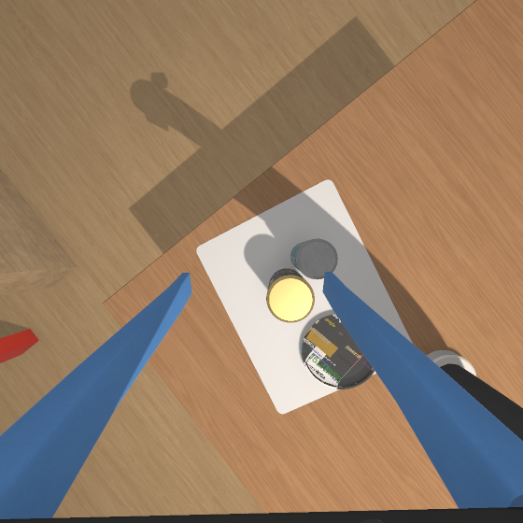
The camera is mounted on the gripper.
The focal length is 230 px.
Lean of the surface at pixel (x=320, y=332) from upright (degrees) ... 88°
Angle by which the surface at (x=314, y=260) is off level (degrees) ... 0°
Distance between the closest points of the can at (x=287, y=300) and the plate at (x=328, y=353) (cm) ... 5.1 centimeters
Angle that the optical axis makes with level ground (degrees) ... 85°
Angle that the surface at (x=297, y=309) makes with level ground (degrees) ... 0°
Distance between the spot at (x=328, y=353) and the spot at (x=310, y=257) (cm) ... 23.3 centimeters
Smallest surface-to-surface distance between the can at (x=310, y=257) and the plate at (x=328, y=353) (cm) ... 8.9 centimeters
